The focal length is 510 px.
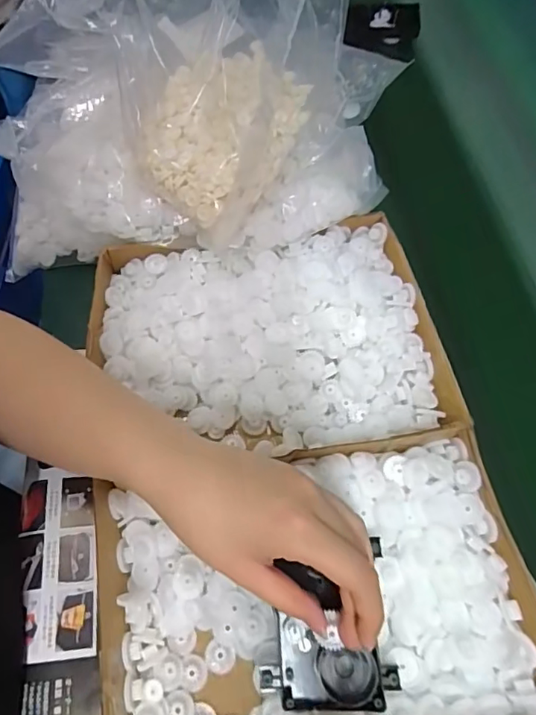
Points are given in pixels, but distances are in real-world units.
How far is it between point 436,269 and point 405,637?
19.39 inches

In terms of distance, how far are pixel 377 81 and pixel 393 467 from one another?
0.37 metres

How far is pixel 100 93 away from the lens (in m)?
0.44

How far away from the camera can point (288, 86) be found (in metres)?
0.45

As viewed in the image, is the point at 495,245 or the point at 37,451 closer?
the point at 37,451

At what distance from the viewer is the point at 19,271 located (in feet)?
1.61

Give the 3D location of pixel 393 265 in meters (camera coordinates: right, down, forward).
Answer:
(0.108, -0.082, 0.455)

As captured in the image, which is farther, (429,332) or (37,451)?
(429,332)

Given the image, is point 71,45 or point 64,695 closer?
point 64,695

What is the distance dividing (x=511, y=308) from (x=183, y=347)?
496mm

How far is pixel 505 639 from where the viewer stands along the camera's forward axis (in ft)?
1.13

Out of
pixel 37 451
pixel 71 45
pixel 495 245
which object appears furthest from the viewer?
pixel 495 245

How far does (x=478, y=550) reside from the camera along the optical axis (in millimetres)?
368

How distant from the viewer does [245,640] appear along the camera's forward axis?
0.35 metres

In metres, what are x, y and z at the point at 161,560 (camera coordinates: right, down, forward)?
(-0.076, 0.140, 0.364)

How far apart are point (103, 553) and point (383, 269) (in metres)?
0.32

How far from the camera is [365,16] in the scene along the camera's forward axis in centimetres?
64.3

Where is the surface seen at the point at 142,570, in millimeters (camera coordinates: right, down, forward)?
(-89, 147, 360)

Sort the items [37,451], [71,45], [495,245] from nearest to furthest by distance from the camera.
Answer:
1. [37,451]
2. [71,45]
3. [495,245]

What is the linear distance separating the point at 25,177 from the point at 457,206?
1.679 ft

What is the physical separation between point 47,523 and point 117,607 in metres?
0.09

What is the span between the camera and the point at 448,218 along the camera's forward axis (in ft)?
2.18

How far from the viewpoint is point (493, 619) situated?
1.146ft
